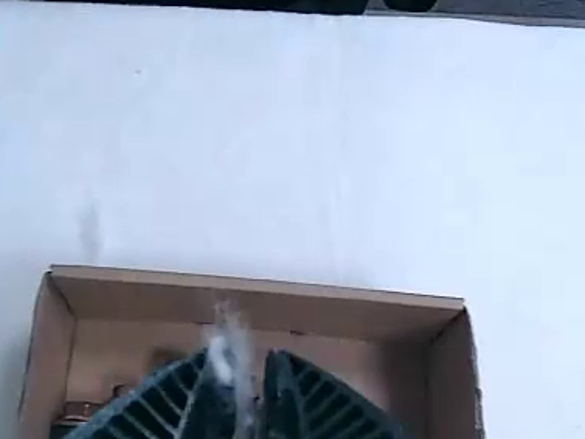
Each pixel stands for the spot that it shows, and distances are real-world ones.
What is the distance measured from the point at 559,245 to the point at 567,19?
1.01 metres

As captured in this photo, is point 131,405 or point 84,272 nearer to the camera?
point 131,405

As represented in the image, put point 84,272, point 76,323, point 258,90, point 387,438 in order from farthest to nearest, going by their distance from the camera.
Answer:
point 258,90 → point 76,323 → point 84,272 → point 387,438

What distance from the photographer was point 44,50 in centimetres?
29.8

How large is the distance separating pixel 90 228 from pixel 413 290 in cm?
13.1

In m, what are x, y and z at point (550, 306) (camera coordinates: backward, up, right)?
(-0.286, -0.035, 0.105)

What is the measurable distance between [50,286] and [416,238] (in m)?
0.14

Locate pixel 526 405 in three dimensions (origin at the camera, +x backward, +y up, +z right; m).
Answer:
(-0.271, -0.072, 0.091)

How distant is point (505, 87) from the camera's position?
31.7 cm

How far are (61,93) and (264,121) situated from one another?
0.09 metres

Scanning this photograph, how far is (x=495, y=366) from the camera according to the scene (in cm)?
27.5

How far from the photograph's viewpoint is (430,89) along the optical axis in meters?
0.31

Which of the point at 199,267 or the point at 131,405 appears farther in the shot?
the point at 199,267

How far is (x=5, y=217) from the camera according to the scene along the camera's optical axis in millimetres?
274

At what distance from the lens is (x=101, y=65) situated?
29.8 cm

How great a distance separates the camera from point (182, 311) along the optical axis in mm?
248

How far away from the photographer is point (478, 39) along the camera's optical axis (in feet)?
1.05

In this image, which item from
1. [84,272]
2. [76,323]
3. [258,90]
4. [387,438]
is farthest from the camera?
[258,90]

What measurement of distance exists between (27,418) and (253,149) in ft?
0.45

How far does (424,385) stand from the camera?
0.878 feet

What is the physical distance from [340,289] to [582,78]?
174 mm

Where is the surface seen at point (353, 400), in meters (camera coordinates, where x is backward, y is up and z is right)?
(-0.112, -0.029, 0.010)

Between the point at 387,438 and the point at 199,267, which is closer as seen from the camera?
the point at 387,438
